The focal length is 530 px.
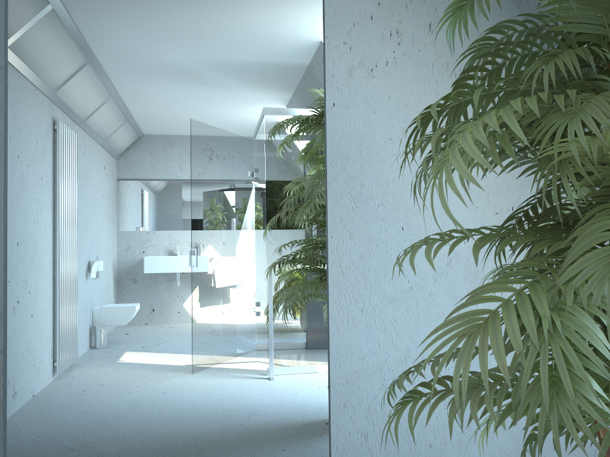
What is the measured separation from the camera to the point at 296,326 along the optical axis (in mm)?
1925

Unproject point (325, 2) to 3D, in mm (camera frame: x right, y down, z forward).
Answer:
(76, -841, 1965)

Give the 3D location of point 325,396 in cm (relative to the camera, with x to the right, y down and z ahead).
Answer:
(8, 61, 193)

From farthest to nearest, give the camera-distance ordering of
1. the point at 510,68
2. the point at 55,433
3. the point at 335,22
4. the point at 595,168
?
the point at 335,22
the point at 55,433
the point at 510,68
the point at 595,168

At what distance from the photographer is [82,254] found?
71.0 inches

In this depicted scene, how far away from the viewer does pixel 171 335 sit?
185 centimetres

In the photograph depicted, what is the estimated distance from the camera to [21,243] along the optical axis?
1773 mm

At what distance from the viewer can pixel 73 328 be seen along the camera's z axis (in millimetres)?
1791

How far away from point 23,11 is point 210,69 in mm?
648

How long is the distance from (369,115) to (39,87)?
1159 millimetres

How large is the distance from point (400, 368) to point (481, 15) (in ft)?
4.60

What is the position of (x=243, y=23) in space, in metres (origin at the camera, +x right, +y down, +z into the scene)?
(-0.22, -0.75, 1.93)

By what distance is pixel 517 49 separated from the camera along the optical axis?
2.10m

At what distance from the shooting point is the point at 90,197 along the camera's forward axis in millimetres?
1815

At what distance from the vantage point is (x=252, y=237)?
1906 millimetres

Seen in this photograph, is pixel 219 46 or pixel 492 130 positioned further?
pixel 219 46

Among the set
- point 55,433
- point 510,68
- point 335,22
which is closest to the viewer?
point 510,68

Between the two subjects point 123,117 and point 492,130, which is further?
point 123,117

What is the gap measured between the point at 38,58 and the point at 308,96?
3.08 ft

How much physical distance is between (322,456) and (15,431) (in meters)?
1.05

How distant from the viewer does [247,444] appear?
1881mm

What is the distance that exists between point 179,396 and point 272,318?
0.42m

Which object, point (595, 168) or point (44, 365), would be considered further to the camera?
point (44, 365)
